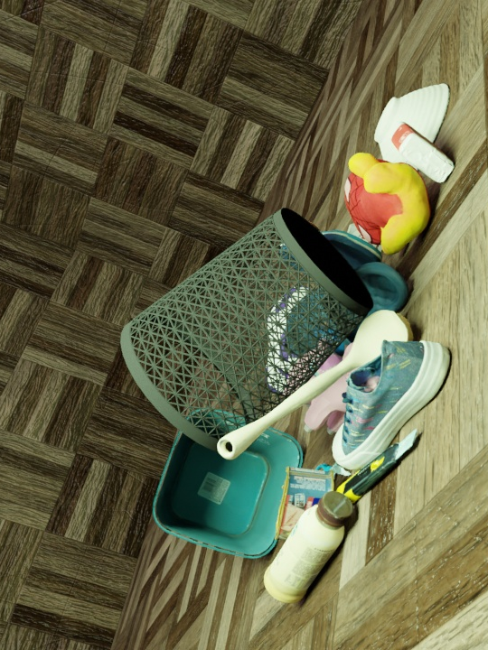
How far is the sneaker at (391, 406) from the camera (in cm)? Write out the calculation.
Edges: (445, 346), (336, 463)
Physical size across the line of sight ~ 18.1 cm
Size in pixels = sqrt((445 - 336)**2 + (463 - 346)**2) = 160 px
Focal length ~ 830 px
Depth = focal length * physical size / size in pixels = 830 * 18.1 / 160 = 93.9 cm
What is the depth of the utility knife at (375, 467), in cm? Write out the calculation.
Edges: (345, 495), (417, 429)
Physical size across the line of sight ~ 11.0 cm
Size in pixels = sqrt((417 - 345)**2 + (495 - 429)**2) = 98 px
Depth = focal length * physical size / size in pixels = 830 * 11.0 / 98 = 93.2 cm
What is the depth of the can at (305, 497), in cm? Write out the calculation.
Edges: (298, 467), (284, 539)
Physical size across the line of sight ~ 9.1 cm
Size in pixels = sqrt((298 - 284)**2 + (539 - 467)**2) = 73 px
Depth = focal length * physical size / size in pixels = 830 * 9.1 / 73 = 103.5 cm
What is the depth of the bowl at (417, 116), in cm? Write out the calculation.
Edges: (447, 84), (382, 158)
Physical size across the line of sight ~ 15.7 cm
Size in pixels = sqrt((447 - 382)**2 + (158 - 84)**2) = 98 px
Depth = focal length * physical size / size in pixels = 830 * 15.7 / 98 = 133.0 cm
